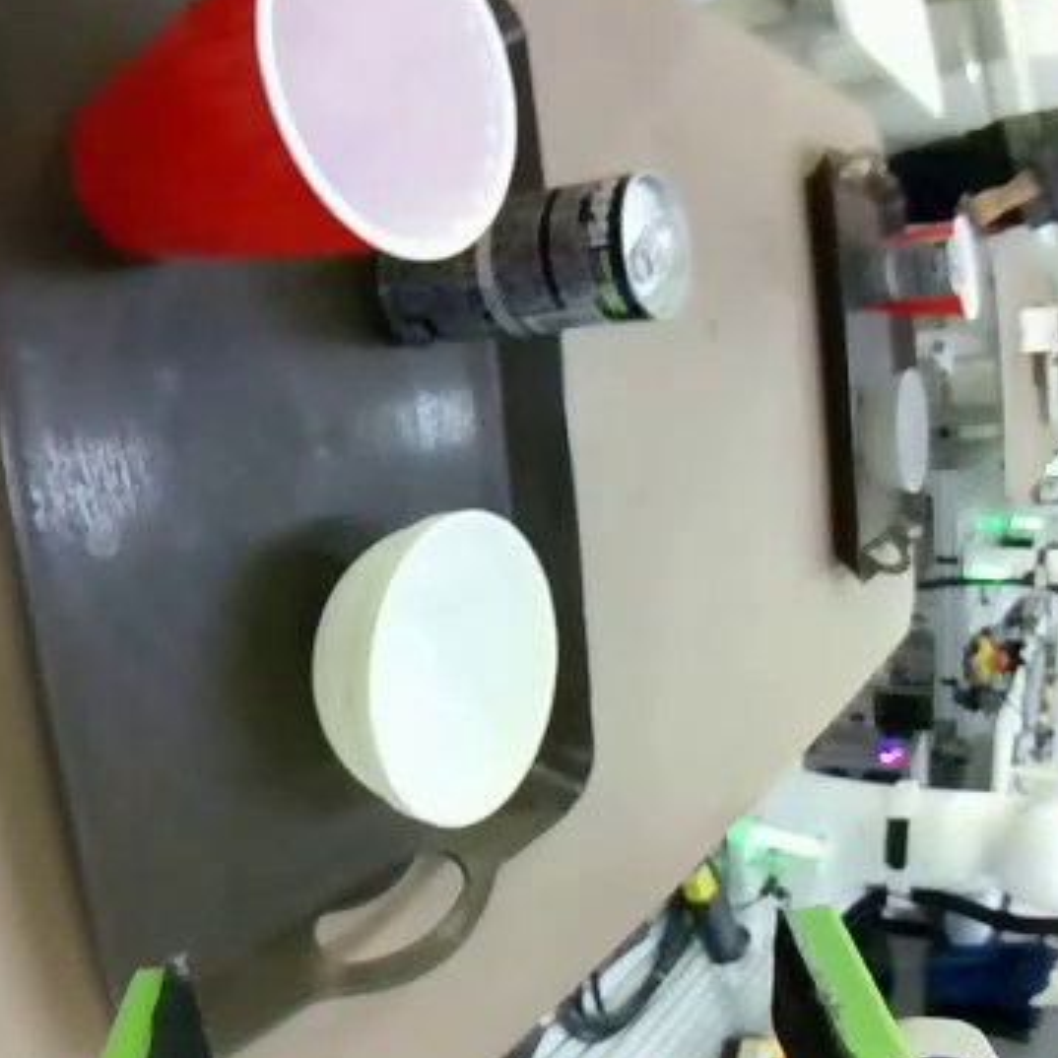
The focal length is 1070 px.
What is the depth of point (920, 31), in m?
1.48
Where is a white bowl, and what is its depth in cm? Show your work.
Pixel: (438, 666)
Edges: (434, 515), (434, 826)
Size in the image = 826 - 515 = 311 px
Real size ≈ 10.6 cm
Distance = focal length × real size / size in the image = 1070 × 10.6 / 311 = 36.5 cm
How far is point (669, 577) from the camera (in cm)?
63.8
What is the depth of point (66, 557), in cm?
30.5
